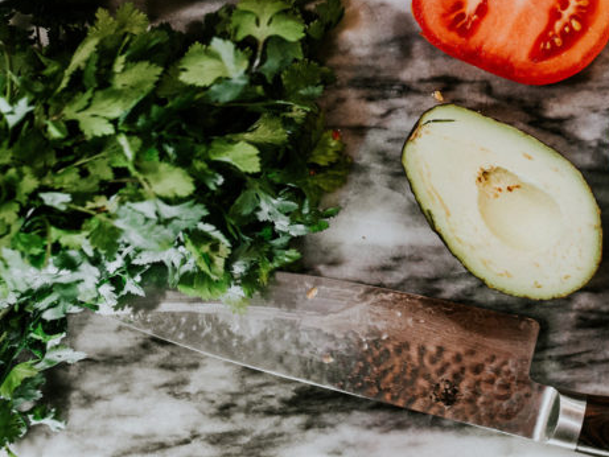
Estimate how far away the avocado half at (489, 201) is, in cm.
61.1
